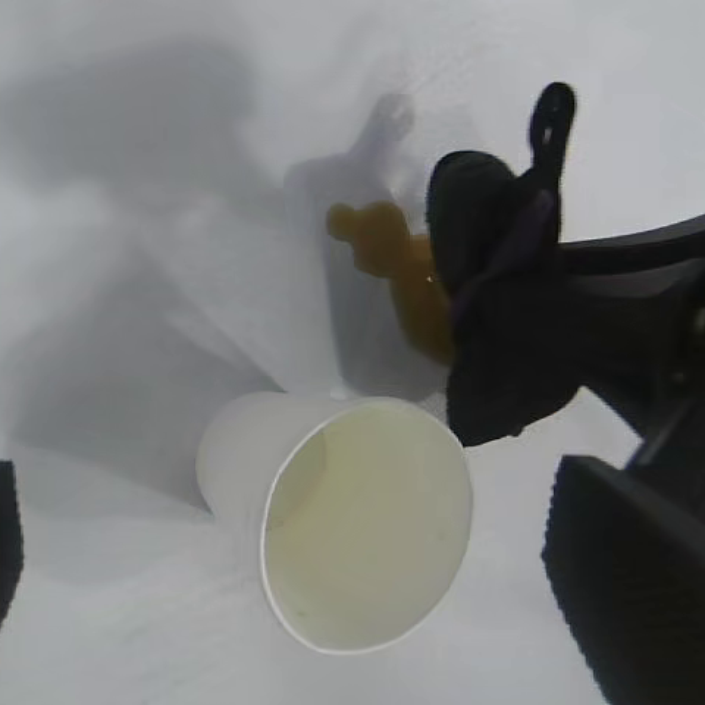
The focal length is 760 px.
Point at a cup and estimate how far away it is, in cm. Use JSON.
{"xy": [344, 498], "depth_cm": 26.7}
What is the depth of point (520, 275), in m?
0.217
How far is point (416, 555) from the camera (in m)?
0.233
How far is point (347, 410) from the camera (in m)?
0.207
